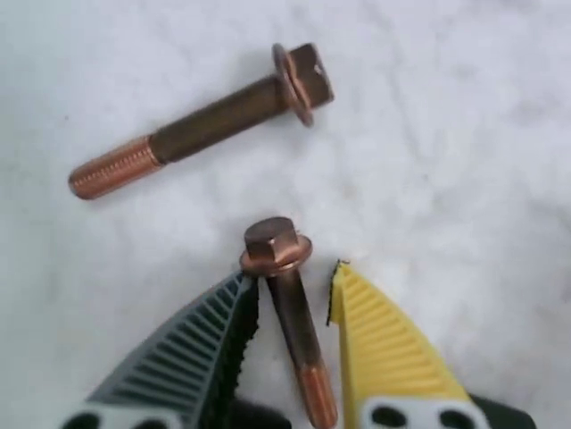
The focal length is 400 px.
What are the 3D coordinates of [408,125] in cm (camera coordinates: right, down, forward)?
(3.2, -2.3, 10.6)

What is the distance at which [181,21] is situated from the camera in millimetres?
99

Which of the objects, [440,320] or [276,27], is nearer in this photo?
[276,27]

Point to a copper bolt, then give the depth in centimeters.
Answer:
[284,308], 11.1 centimeters

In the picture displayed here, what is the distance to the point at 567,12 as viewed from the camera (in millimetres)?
96

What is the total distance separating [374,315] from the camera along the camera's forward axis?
0.100 m

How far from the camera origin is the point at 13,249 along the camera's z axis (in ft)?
0.398

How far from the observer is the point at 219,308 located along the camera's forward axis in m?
0.105

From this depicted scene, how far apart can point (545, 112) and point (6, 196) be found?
14.9 cm

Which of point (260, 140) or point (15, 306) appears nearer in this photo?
point (260, 140)

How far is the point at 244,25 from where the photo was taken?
0.324 feet

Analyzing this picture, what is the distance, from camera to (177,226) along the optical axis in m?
0.117

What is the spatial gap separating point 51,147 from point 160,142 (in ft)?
0.112

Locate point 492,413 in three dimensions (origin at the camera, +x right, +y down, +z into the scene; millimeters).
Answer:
(62, 60, 122)

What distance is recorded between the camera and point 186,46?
101 millimetres

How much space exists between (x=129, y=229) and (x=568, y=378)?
5.83 inches

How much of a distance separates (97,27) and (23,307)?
0.089 meters
